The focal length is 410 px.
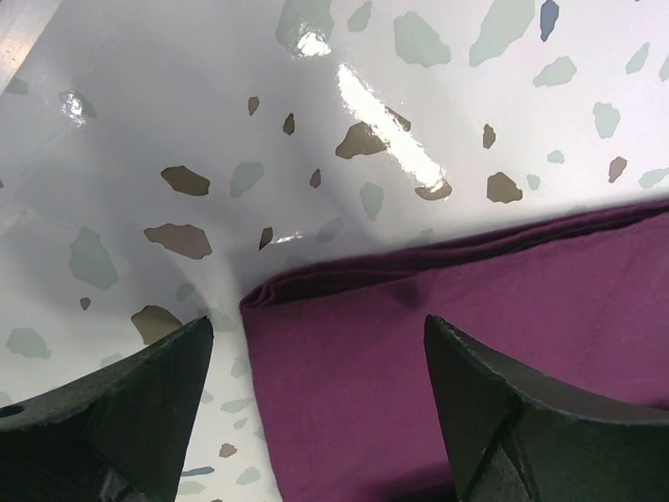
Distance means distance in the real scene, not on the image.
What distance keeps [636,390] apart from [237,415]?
0.251 meters

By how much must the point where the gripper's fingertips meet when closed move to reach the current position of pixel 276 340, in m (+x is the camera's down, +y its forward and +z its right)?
(0.010, 0.014, -0.018)

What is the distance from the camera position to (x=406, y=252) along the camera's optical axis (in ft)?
0.513

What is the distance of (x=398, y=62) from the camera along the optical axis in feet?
0.388

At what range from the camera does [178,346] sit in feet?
0.377

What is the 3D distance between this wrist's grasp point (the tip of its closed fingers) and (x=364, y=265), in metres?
0.027

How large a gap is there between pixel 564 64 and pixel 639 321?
0.533ft

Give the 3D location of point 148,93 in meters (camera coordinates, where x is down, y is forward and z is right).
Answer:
(-0.042, 0.106, -0.051)

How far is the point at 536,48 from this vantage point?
0.415ft

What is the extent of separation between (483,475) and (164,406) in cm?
8.0

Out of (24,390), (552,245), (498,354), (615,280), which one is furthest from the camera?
(615,280)

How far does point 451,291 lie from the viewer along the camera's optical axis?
17.2cm

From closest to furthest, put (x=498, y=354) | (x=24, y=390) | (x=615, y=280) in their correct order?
1. (x=498, y=354)
2. (x=24, y=390)
3. (x=615, y=280)

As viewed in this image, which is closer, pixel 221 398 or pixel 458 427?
pixel 458 427

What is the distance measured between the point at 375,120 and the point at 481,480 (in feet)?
0.333

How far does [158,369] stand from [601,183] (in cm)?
17.4

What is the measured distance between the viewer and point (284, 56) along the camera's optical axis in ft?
0.360

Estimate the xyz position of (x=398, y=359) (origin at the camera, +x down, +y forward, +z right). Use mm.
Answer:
(48, 188, 26)

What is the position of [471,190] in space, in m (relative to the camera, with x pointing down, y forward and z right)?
(-0.023, 0.150, 0.048)

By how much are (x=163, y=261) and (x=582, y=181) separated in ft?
0.525

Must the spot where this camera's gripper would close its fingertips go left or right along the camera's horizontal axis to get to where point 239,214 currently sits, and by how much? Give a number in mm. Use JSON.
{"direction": "left", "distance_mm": 24}

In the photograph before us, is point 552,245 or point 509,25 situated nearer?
point 509,25

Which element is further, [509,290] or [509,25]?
[509,290]

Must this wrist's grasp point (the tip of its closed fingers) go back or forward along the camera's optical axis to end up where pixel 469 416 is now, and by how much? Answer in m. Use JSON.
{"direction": "back", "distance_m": 0.047}

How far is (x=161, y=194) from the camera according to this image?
121 mm

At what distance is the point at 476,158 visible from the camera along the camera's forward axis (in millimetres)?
142

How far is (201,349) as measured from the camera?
0.134m
